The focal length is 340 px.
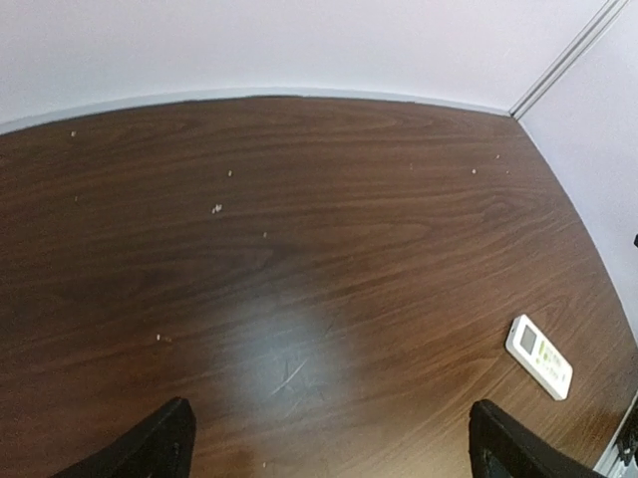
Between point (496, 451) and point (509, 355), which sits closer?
point (496, 451)

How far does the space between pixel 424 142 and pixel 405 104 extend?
0.09 meters

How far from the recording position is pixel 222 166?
0.35 m

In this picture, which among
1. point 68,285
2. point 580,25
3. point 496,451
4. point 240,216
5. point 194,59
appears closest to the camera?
point 496,451

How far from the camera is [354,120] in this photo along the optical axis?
0.46 meters

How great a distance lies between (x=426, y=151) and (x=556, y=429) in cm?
46.0

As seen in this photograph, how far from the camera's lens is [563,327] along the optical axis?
0.43 metres

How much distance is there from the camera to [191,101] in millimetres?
383

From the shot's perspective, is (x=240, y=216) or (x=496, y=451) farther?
(x=240, y=216)

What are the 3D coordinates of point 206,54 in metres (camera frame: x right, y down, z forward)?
(-0.154, -0.250, 0.361)

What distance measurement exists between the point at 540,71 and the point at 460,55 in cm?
30.5

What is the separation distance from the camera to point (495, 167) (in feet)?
1.81

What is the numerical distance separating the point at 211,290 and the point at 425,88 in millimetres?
531

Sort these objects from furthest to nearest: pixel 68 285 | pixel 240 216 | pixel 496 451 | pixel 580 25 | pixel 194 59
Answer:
pixel 580 25 > pixel 194 59 > pixel 240 216 > pixel 68 285 > pixel 496 451

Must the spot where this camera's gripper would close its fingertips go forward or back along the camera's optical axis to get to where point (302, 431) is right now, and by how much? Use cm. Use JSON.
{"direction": "forward", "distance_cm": 16.6}

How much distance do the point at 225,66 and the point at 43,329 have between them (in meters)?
0.38

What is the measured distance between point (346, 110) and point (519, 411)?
48.2cm

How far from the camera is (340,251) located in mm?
355

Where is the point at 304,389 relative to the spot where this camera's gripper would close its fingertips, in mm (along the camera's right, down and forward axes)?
(-21, 71, 184)

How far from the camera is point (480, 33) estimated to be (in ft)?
1.56

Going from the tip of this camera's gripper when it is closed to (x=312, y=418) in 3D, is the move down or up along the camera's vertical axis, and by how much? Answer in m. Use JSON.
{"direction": "down", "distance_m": 0.095}

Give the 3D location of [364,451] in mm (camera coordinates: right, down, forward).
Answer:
(34, 185, 267)

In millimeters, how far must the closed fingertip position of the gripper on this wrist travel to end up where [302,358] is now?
203

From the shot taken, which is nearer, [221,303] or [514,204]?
[221,303]

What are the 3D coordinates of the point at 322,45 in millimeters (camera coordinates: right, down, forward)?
(-7, -290, 417)

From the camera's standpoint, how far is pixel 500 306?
402 millimetres

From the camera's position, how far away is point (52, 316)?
8.80 inches
